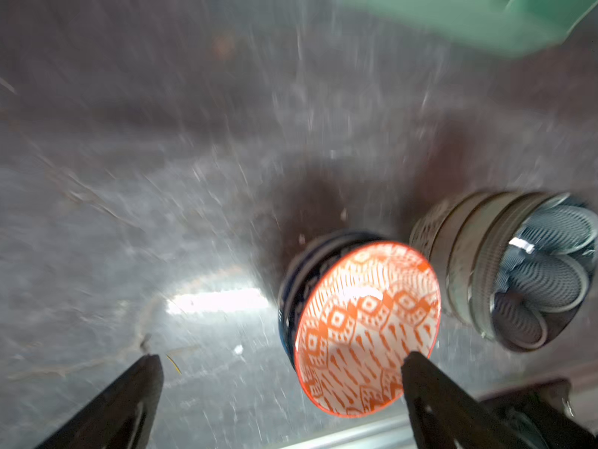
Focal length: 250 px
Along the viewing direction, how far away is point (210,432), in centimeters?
24.2 cm.
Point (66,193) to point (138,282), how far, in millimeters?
Somewhere around 80 mm.
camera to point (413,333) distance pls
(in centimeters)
I'd estimate 19.3 cm.
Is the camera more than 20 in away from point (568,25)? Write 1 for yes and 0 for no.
0
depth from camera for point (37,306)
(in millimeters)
I'd say 173 mm.
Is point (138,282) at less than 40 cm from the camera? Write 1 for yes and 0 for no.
1
